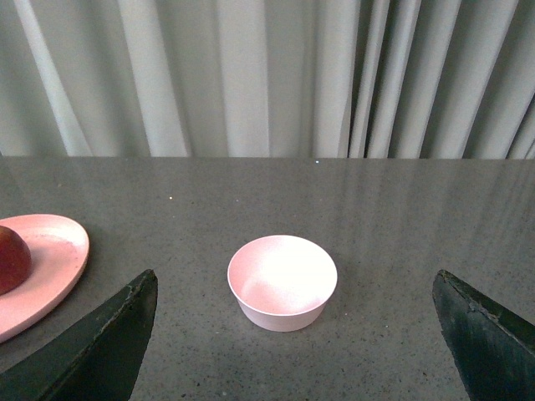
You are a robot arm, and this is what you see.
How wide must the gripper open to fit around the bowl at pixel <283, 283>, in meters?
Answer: around 0.121 meters
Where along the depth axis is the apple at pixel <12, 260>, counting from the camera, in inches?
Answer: around 15.2 inches
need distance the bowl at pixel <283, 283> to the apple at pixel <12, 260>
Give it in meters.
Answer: around 0.321 meters
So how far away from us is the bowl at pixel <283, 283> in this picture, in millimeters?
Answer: around 414 millimeters
